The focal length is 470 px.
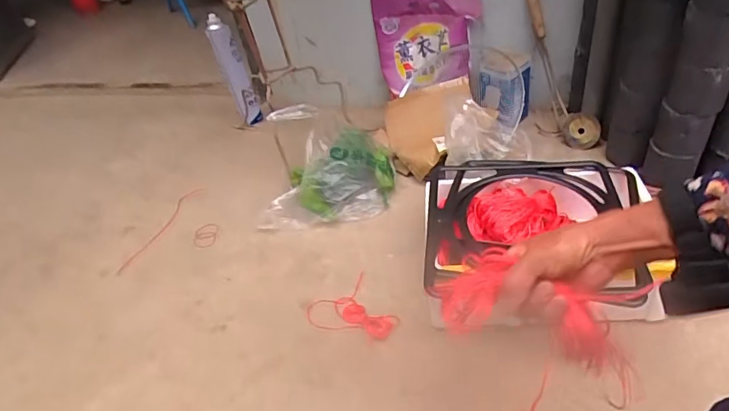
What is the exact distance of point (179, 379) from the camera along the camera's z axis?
0.849 metres

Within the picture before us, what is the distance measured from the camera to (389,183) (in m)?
1.148

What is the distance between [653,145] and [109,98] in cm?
179.7

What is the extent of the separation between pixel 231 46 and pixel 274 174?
0.387 metres

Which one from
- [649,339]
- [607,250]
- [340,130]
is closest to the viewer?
[607,250]

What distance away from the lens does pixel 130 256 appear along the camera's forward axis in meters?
1.147

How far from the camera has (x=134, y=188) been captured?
1.353 metres

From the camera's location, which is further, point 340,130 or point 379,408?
point 340,130

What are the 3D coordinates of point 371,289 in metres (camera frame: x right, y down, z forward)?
(0.016, 0.170, 0.962)

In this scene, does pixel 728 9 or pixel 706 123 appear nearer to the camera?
pixel 728 9

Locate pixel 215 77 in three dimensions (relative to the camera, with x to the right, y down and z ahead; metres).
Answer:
(-0.591, -0.514, 1.969)

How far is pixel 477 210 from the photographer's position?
0.887 meters

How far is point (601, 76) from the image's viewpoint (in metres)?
1.079

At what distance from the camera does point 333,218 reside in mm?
1104

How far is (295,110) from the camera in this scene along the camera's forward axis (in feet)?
3.814

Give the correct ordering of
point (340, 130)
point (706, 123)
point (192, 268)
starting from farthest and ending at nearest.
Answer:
point (340, 130) → point (192, 268) → point (706, 123)

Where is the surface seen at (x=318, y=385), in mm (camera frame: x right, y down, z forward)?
(-74, 299, 802)

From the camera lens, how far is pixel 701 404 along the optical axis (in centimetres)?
66.2

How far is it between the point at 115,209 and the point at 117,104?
0.662 metres

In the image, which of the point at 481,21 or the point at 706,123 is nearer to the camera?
the point at 706,123

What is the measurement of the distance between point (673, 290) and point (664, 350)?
0.457m

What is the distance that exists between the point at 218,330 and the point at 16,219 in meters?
0.747

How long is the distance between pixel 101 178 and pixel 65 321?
493 millimetres
